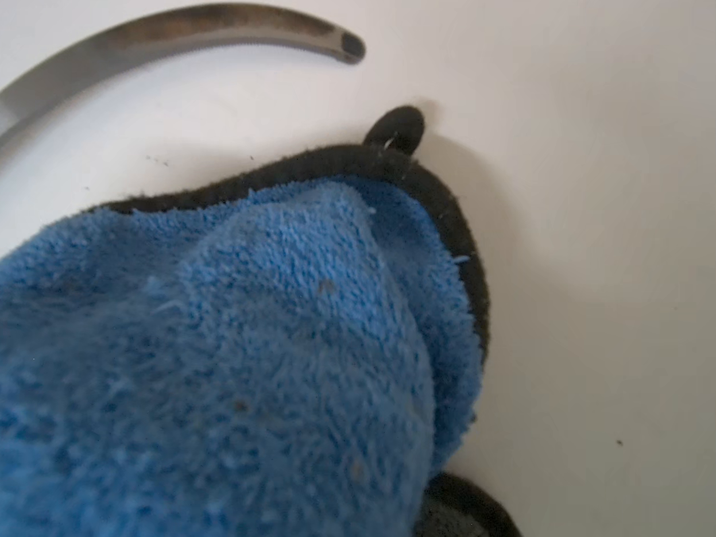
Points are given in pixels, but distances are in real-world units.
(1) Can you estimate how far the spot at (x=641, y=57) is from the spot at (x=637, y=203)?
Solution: A straight line from the spot at (x=637, y=203) to the spot at (x=641, y=57) would be 5.1 centimetres long.
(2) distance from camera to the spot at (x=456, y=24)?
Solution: The distance from the camera to the spot at (x=456, y=24) comes out to 14.8 centimetres.
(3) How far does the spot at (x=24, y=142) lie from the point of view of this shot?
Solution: The spot at (x=24, y=142) is at a depth of 13.5 centimetres.
